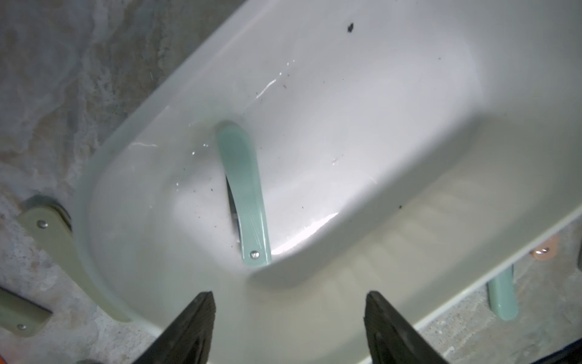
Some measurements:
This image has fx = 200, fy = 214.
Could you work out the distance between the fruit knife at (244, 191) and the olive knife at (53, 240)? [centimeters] 14.2 centimeters or so.
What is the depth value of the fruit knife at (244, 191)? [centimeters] Its depth is about 12.9 centimeters.
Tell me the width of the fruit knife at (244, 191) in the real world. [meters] Around 0.020 meters across.
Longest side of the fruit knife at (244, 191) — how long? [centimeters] Estimated 9.6 centimeters.
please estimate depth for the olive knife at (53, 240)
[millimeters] 143 millimeters.
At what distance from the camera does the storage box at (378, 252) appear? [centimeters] About 16.8 centimeters from the camera.
